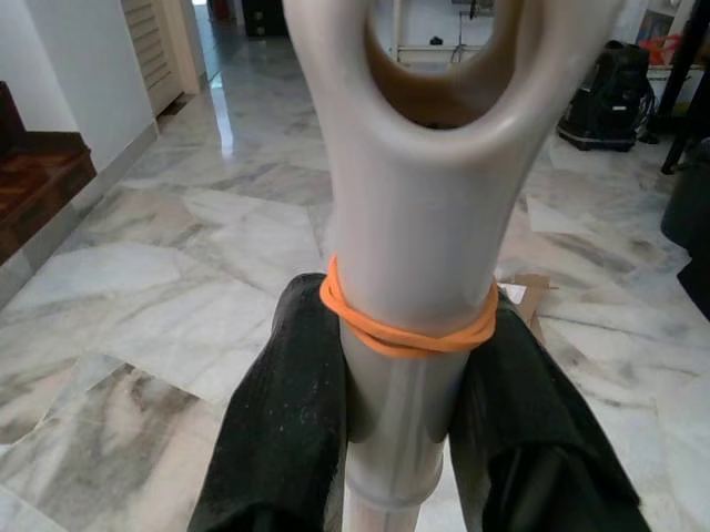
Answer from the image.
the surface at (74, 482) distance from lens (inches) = 33
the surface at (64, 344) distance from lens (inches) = 43
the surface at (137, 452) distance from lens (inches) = 35
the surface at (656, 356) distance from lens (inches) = 41
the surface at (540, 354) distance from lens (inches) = 3
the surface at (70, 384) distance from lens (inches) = 40
